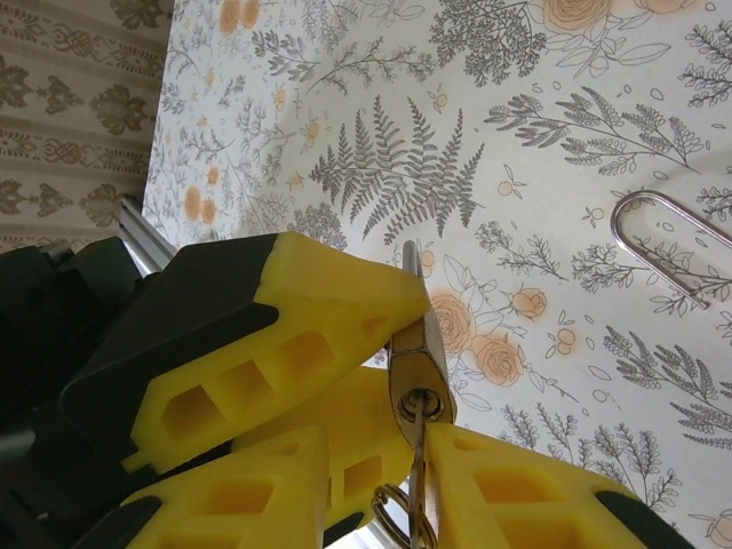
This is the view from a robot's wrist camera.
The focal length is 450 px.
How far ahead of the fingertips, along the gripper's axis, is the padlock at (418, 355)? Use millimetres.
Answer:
6 mm
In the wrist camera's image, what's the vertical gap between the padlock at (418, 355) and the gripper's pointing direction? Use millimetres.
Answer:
up by 19 mm
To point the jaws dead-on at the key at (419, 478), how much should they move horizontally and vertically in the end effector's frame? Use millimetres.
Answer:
right by 9 mm and down by 4 mm
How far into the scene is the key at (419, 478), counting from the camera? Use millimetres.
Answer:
90 mm
